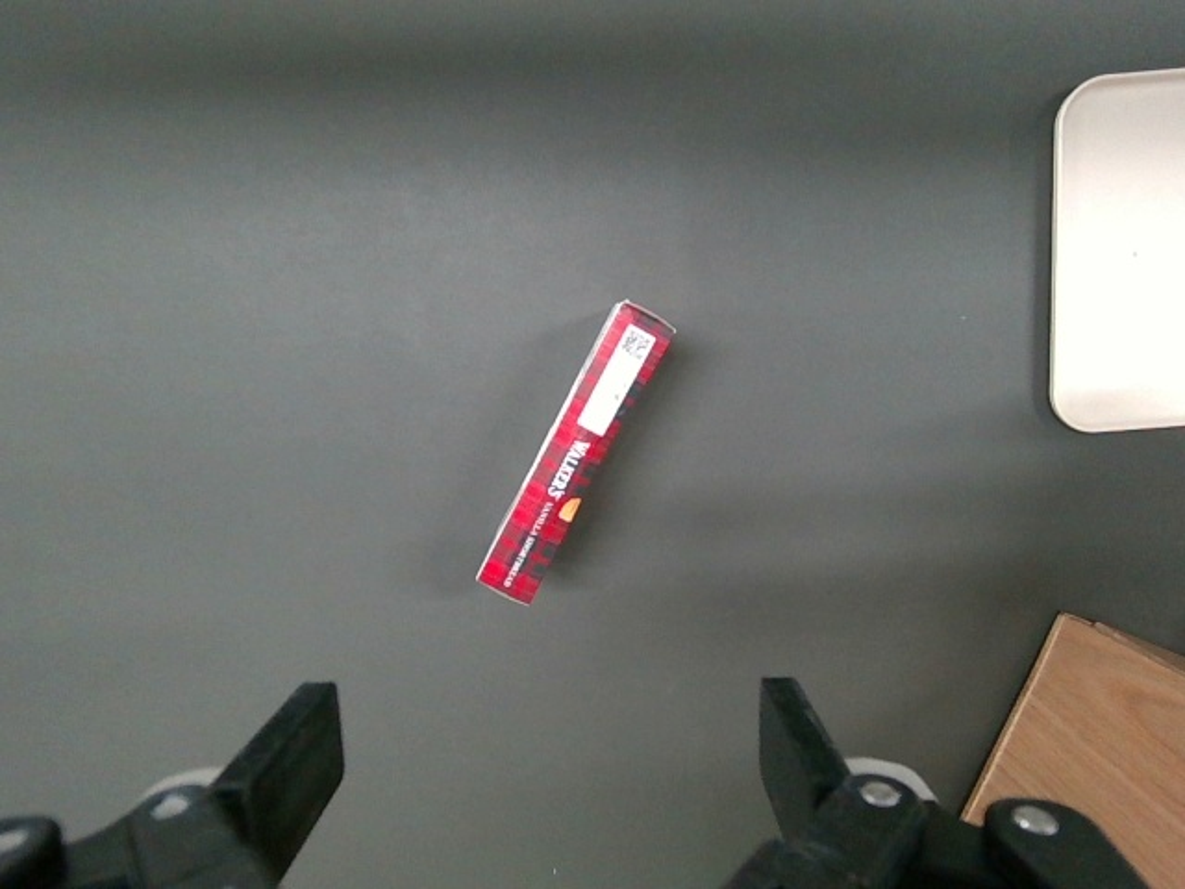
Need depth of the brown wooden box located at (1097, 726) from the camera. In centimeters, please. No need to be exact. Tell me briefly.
The depth is 52cm.

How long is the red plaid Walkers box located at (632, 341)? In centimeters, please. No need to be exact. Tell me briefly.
About 22cm.

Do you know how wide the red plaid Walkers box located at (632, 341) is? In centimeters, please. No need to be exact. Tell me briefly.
Something like 4cm.

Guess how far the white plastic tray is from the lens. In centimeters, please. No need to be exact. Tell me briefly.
Approximately 55cm.

